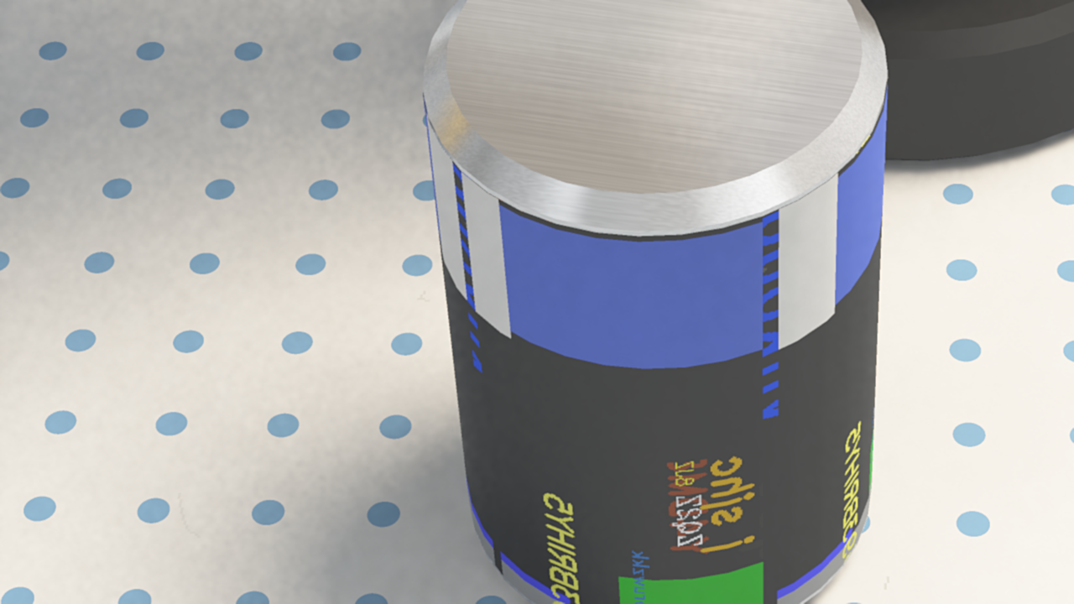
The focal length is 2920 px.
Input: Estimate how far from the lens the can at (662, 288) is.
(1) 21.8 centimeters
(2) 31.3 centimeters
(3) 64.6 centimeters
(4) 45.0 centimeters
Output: 4
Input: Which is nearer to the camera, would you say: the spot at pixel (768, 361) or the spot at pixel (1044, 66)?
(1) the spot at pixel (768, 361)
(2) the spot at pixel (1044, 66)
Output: 1
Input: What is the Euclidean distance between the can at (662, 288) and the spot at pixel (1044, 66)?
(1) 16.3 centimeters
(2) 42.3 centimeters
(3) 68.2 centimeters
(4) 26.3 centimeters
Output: 1
